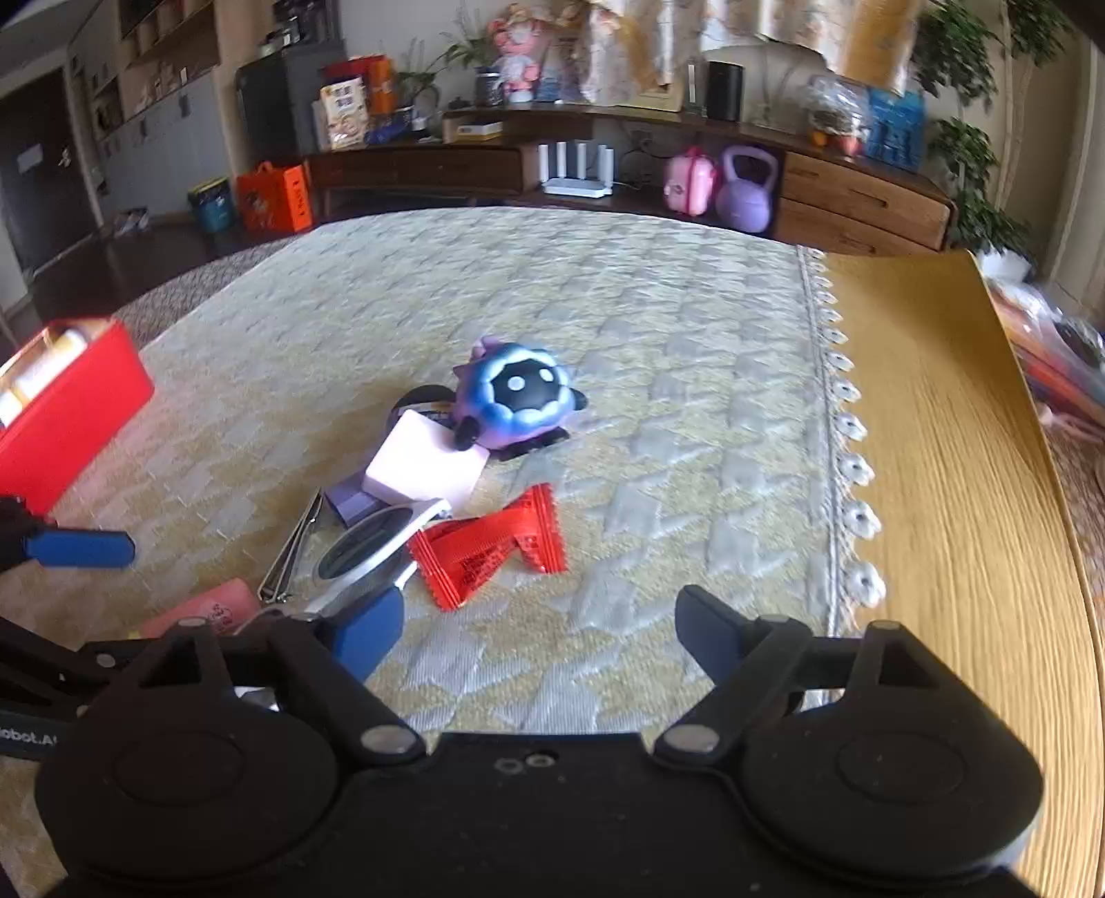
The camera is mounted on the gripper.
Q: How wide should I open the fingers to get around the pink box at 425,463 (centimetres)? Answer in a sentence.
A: The pink box at 425,463 is approximately 4.2 cm in width.
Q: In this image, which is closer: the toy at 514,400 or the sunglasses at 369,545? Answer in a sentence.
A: Comparing the toy at 514,400 and the sunglasses at 369,545, the smaller distance from the camera belongs to the sunglasses.
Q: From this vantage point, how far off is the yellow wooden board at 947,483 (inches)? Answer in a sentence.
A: The distance between the lens and the yellow wooden board at 947,483 is 8.5 in.
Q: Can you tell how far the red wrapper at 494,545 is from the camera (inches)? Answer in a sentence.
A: The range from the camera to the red wrapper at 494,545 is 7.1 in.
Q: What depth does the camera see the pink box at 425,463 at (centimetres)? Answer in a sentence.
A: The pink box at 425,463 has a depth from the camera of 20.5 cm.
